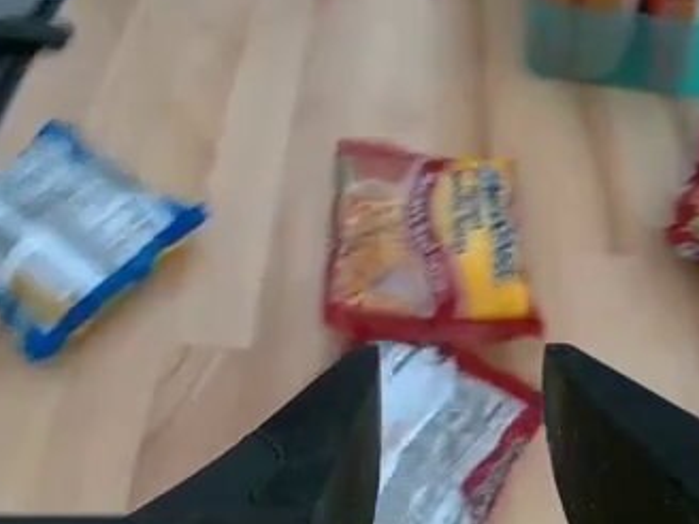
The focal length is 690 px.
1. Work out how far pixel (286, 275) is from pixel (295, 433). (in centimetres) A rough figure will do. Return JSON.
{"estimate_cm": 33}
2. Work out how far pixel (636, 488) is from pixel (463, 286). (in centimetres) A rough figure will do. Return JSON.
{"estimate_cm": 29}
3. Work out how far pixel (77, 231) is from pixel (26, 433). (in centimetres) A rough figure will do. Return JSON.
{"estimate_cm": 11}
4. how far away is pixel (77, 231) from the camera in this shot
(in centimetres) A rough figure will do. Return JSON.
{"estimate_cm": 38}
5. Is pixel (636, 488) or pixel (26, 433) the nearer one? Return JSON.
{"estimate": "pixel (636, 488)"}
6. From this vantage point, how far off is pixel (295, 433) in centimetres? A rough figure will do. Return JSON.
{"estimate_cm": 7}
